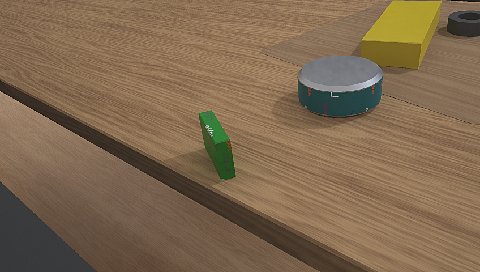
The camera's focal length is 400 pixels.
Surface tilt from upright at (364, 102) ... 0 degrees
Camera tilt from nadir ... 58 degrees
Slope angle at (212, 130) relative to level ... 1 degree
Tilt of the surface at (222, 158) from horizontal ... 90 degrees
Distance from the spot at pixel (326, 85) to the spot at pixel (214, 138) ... 13 cm
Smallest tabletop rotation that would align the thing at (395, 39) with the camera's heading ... 34 degrees
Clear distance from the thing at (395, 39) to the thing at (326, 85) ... 6 cm
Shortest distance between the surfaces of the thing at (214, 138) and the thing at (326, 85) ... 10 cm
